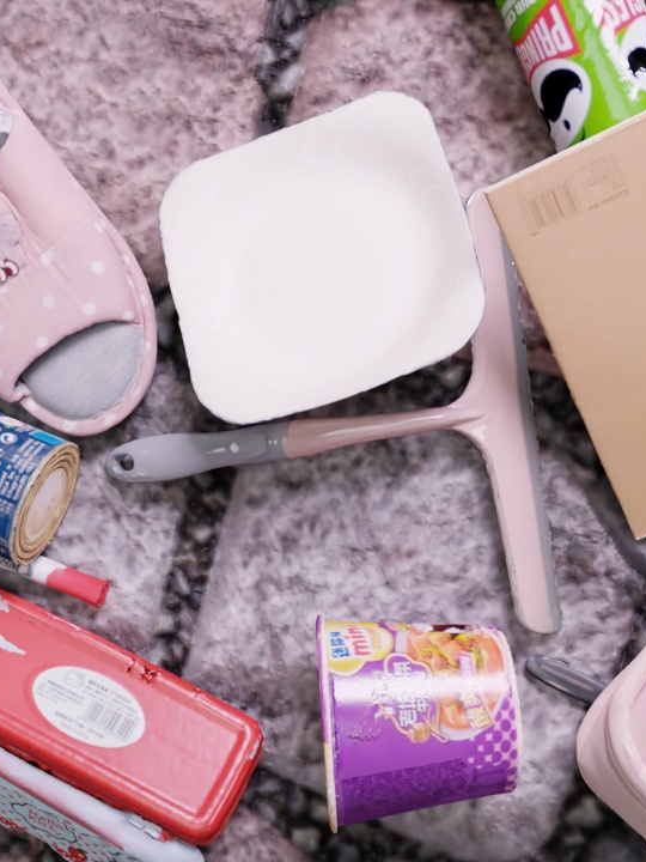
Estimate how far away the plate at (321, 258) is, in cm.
59.1
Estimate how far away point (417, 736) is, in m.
0.519
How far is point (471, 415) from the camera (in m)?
0.587
